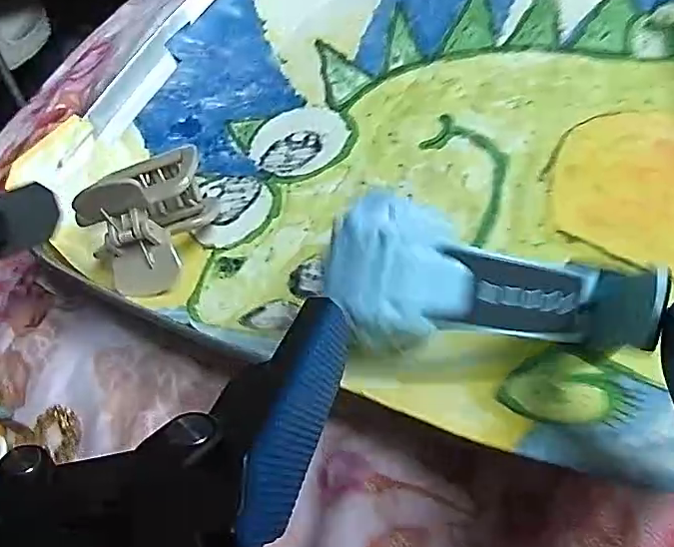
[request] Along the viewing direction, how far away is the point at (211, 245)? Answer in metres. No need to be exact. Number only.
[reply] 0.26
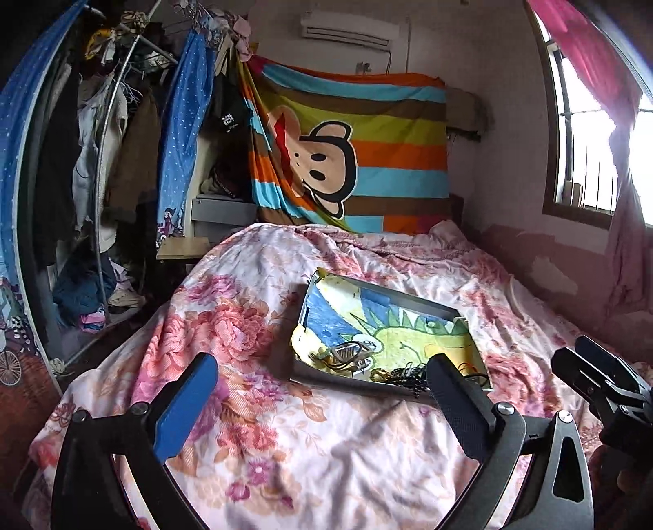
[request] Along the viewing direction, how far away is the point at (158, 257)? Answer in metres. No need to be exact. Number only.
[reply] 0.84
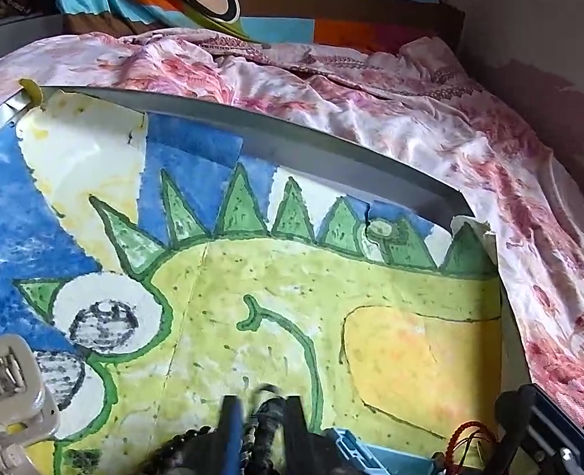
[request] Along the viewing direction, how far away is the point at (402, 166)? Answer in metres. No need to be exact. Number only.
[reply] 0.27
